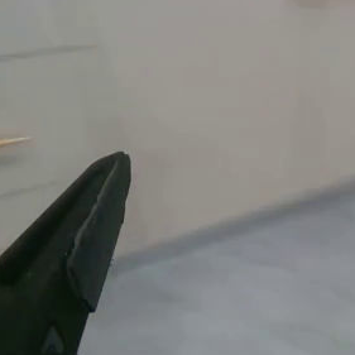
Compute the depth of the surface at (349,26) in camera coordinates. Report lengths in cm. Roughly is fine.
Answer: About 85 centimetres from the camera.
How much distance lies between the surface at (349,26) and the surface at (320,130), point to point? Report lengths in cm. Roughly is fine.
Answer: Close to 27 centimetres.
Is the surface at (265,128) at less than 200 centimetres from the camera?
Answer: yep
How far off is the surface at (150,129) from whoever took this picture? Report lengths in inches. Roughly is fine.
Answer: Estimated at 33 inches.
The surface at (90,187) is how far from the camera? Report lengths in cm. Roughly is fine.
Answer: Maybe 10 centimetres.
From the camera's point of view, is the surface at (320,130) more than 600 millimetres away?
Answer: yep
